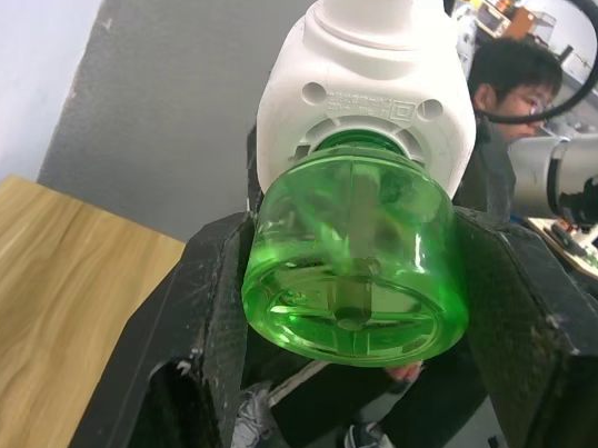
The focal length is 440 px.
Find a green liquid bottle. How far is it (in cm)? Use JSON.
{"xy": [352, 284], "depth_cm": 7.7}
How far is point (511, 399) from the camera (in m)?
0.069
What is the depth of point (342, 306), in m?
0.082
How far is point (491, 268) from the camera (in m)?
0.076
